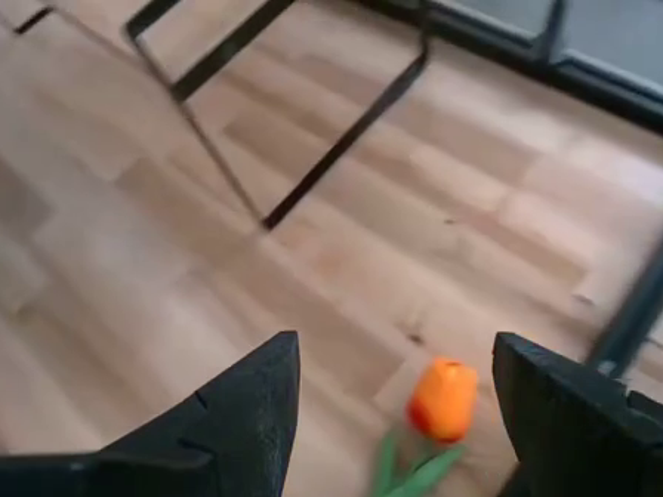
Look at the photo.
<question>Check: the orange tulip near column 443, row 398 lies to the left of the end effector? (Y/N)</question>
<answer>N</answer>
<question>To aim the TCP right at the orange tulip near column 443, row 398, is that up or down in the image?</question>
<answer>down</answer>
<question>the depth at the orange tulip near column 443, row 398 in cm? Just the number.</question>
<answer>26.3</answer>
